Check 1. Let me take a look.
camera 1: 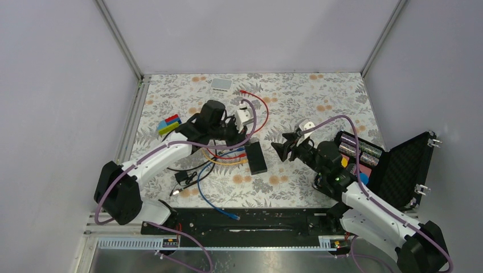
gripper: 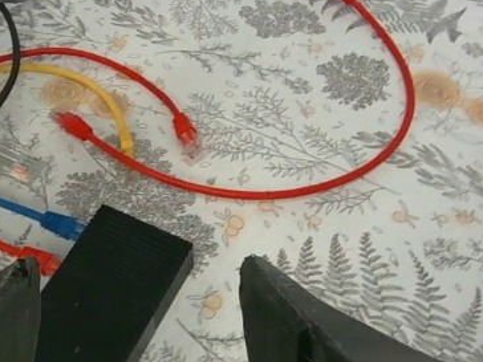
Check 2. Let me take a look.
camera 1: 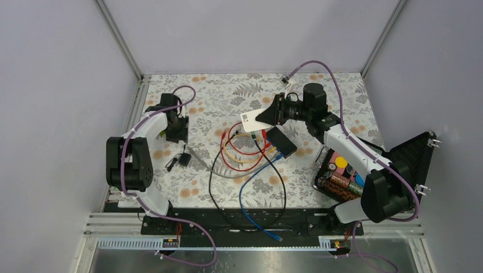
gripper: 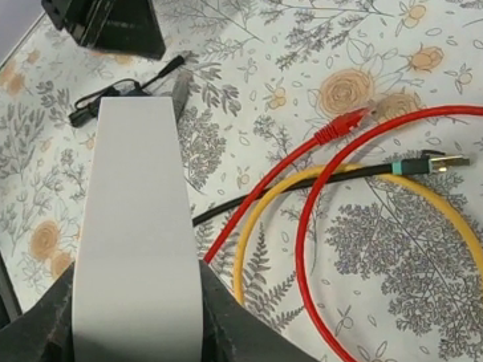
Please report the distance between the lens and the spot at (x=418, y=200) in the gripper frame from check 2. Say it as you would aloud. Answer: Thirty-seven centimetres.
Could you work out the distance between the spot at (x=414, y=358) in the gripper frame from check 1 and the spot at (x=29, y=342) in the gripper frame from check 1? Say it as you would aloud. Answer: Nine centimetres.
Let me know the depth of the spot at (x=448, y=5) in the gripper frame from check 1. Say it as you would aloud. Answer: Fifty-four centimetres.
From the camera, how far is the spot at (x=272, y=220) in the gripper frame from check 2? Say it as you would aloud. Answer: Forty-two centimetres.
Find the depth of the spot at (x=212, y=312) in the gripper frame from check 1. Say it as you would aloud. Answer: Thirty-five centimetres.
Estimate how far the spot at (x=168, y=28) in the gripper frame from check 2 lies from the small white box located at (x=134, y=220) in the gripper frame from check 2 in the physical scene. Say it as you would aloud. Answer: Forty-six centimetres.
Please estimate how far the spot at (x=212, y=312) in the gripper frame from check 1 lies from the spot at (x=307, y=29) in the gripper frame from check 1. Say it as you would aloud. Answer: Twenty-seven centimetres.
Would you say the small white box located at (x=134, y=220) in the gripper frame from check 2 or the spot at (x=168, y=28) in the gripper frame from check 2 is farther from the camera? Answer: The spot at (x=168, y=28) in the gripper frame from check 2.
